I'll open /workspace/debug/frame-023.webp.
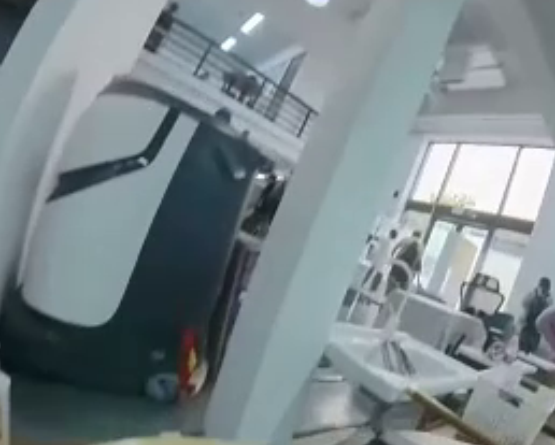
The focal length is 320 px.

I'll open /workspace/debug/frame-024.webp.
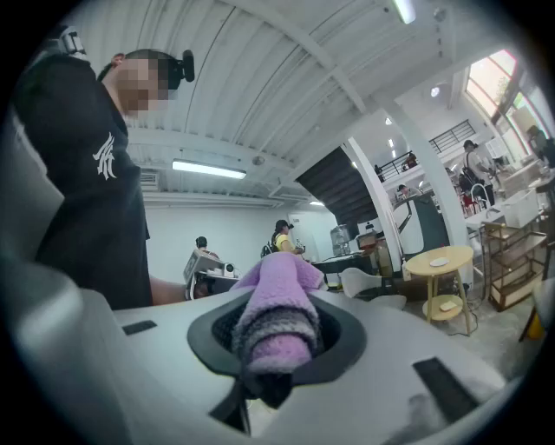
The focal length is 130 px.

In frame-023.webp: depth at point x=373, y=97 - 85.9 centimetres
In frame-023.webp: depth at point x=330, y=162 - 81.8 centimetres
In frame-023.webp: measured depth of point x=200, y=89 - 607.4 centimetres
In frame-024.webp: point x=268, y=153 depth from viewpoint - 226.0 centimetres
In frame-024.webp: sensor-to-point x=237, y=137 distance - 176.6 centimetres
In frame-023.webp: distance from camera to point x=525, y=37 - 141.8 centimetres
